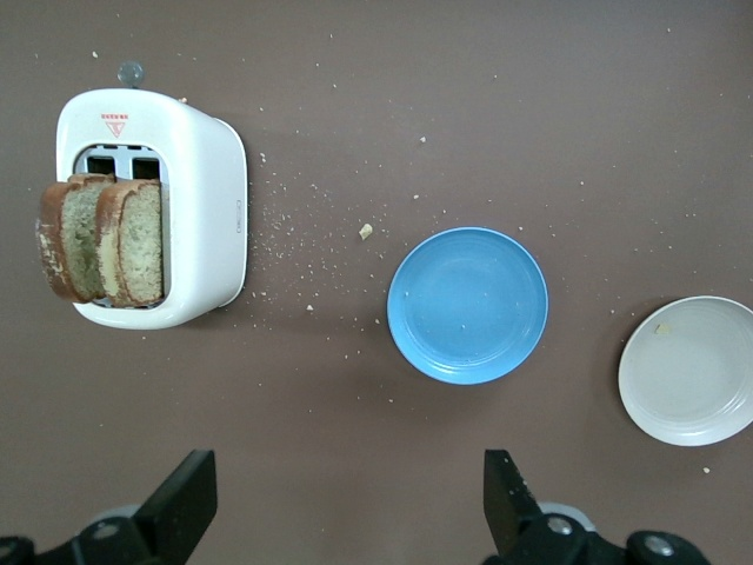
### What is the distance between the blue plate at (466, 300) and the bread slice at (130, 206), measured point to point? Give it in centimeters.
roughly 38.7 cm

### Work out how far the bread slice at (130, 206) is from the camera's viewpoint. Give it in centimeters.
Maybe 36.7 cm.

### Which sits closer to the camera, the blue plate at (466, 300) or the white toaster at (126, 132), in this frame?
Going with the white toaster.

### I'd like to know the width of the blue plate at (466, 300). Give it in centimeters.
19.7 cm

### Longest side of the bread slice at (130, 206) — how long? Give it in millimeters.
Around 105 mm long.

